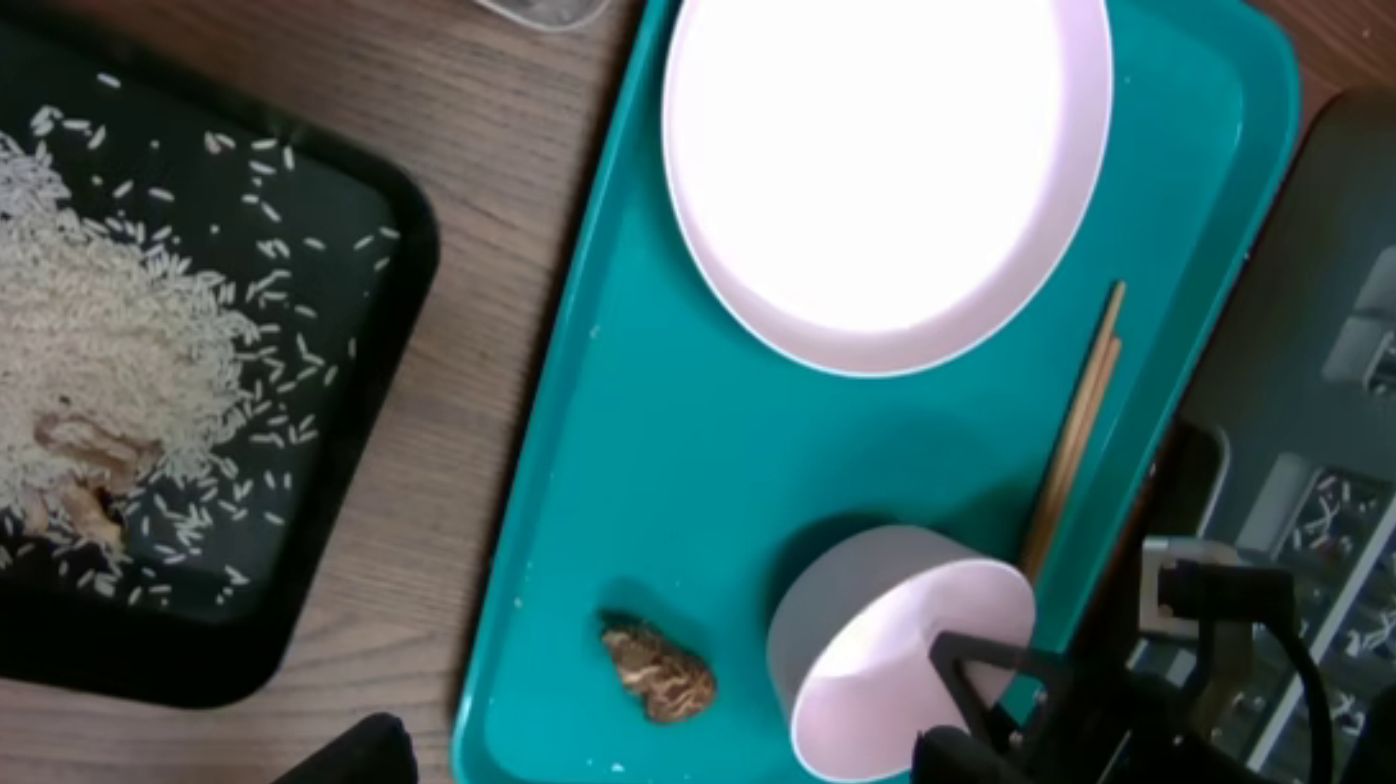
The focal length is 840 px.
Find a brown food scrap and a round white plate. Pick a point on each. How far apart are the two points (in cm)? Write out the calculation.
Brown food scrap: pixel (667, 675), depth ≈ 33.9 cm
Round white plate: pixel (887, 124), depth ≈ 31.5 cm
Difference in the image plane ≈ 23.1 cm
Depth difference = 33.9 - 31.5 = 2.4 cm
Distance = √(difference in the image plane² + depth difference²) = √(23.1² + 2.4²) = 23.2 cm
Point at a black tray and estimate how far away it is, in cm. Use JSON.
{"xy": [183, 652], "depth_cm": 28.9}
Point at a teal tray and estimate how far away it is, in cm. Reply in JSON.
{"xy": [710, 457], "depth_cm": 34.2}
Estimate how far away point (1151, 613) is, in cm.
31.3
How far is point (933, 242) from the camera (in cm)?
33.8
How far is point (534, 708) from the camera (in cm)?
35.4
